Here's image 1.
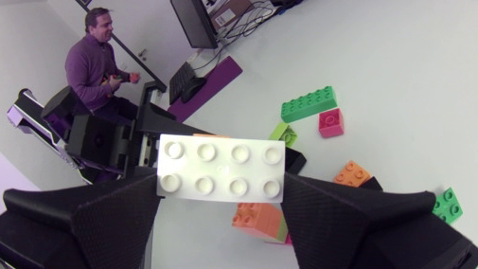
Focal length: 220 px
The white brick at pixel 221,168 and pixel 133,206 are 2.0 inches apart.
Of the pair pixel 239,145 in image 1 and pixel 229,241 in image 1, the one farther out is pixel 229,241 in image 1.
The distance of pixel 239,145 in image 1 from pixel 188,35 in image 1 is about 50.0 inches.
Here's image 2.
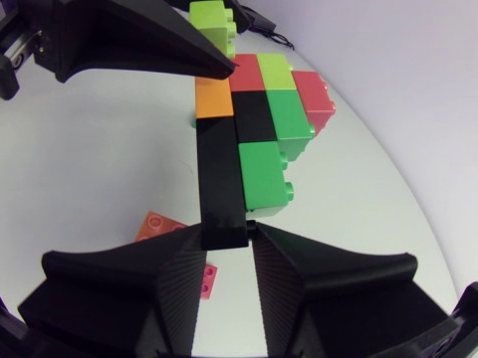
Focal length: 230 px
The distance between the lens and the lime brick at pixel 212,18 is 4.2 inches.
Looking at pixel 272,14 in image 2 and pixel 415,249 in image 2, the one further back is pixel 272,14 in image 2.
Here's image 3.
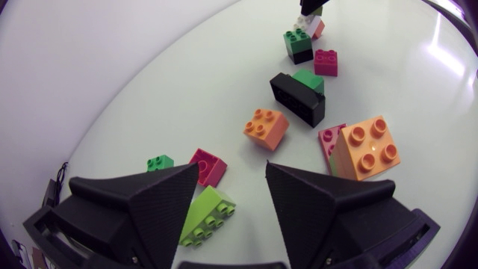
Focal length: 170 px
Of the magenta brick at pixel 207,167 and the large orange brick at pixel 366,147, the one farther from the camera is the magenta brick.
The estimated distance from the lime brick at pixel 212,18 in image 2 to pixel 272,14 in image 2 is 39.6 inches.
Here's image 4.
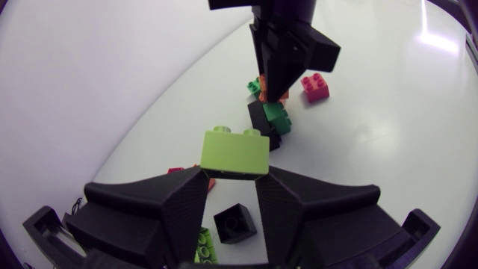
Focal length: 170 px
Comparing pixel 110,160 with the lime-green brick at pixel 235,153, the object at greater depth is pixel 110,160.
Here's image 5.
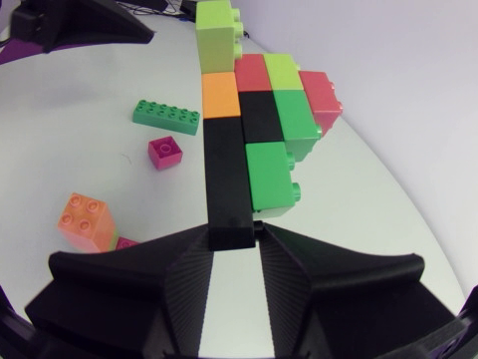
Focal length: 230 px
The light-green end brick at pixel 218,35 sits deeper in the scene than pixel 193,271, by 1.4 inches.
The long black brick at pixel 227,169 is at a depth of 4.6 inches.
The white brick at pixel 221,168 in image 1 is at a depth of 4.5 inches.
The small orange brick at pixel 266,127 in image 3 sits 6.0 inches from the camera.
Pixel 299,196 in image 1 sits 3.7 inches from the camera.
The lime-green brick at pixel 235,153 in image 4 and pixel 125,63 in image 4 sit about 23.9 inches from each other.
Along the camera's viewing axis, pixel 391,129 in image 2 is 20.6 inches out.
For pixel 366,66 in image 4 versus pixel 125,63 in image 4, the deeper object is pixel 125,63 in image 4.
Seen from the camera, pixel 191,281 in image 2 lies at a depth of 3.3 inches.
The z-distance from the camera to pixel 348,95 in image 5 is 21.5 inches.
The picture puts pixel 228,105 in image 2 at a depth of 5.1 inches.
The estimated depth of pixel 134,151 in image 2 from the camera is 9.4 inches.
